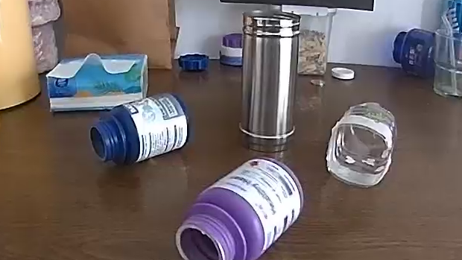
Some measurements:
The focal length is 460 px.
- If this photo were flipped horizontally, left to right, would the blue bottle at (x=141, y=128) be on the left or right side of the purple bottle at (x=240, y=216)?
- Right
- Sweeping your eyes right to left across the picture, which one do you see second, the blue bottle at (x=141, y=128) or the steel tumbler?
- The blue bottle
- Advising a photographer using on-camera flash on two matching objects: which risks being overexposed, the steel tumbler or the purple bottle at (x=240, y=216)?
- The purple bottle
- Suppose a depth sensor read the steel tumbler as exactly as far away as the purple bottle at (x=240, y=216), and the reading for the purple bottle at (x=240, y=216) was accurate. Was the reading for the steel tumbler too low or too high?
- Too low
